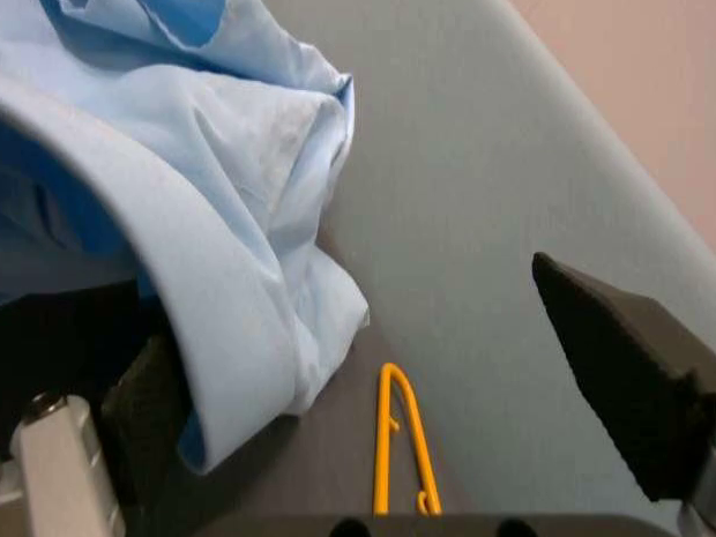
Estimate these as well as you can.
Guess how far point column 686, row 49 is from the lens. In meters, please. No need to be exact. 0.54 m
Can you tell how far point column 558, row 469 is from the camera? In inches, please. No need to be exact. 18 in
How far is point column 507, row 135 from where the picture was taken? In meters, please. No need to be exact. 0.51 m
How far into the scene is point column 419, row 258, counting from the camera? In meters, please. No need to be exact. 0.54 m
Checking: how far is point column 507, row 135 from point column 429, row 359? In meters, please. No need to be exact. 0.25 m
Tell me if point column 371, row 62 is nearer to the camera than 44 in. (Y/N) Y
